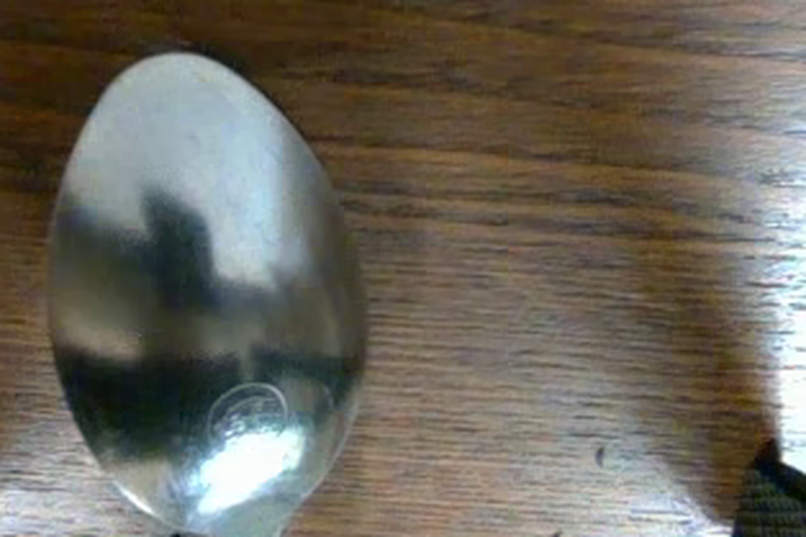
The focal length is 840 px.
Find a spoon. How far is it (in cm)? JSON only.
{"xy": [204, 271], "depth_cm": 7.1}
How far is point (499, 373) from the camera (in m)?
0.089
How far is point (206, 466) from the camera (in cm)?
7.5
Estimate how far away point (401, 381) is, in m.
0.089
